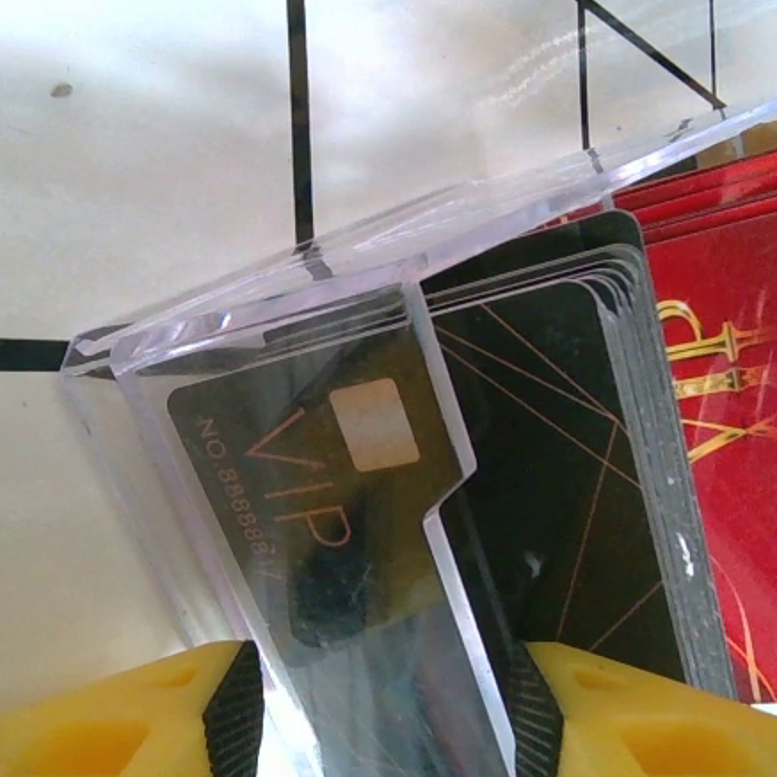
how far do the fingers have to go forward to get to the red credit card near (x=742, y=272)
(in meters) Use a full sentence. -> The gripper's remaining advance to be level with the red credit card near (x=742, y=272) is 0.030 m.
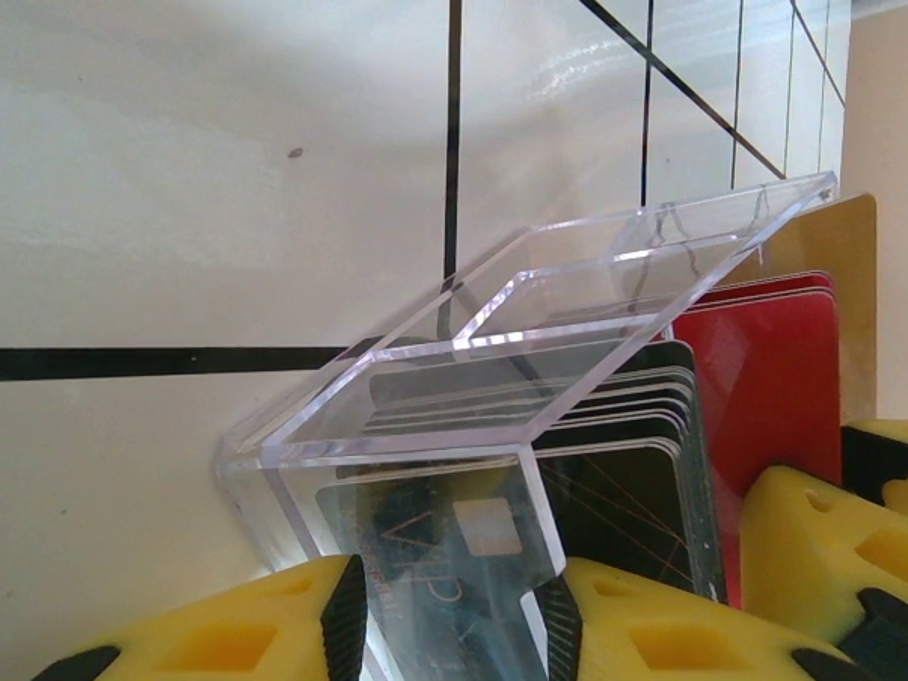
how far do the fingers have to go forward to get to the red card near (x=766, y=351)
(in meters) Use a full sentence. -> The gripper's remaining advance to be level with the red card near (x=766, y=351) is 0.026 m.
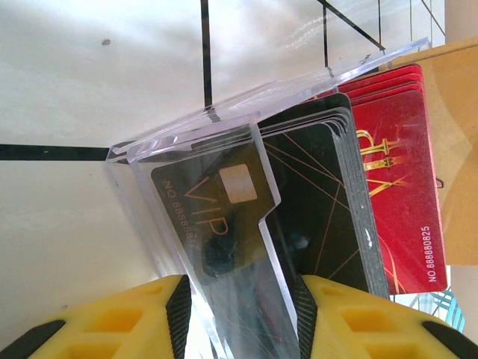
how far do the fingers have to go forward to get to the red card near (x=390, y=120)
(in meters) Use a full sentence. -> The gripper's remaining advance to be level with the red card near (x=390, y=120) is 0.034 m.
